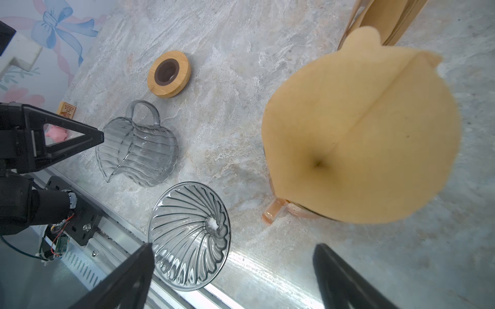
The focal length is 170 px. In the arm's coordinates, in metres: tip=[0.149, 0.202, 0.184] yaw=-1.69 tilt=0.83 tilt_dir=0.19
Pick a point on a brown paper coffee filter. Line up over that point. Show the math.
Brown paper coffee filter: at (361, 125)
Where the gripper would land: (270, 227)
Offset right in the image: about 0.087 m
Offset up in the image: about 0.076 m
Image right, in the arm's axes = (cos(yaw), sin(yaw)) = (cos(-1.69), sin(-1.69)) = (-0.119, -0.993)
Image up, in the arm's axes = (-sin(yaw), cos(yaw)) = (0.993, -0.119)
Move = offset right * image right + offset up * image up = 0.087 * (-0.119, -0.993) + 0.076 * (0.993, -0.119) = (0.065, -0.095) m
New position = tip + move = (0.149, 0.202) + (0.065, -0.095) = (0.214, 0.107) m
Length of the move = sqrt(0.065^2 + (-0.095)^2) = 0.115 m
Already lined up (within 0.02 m)? 0.115 >= 0.02, so no
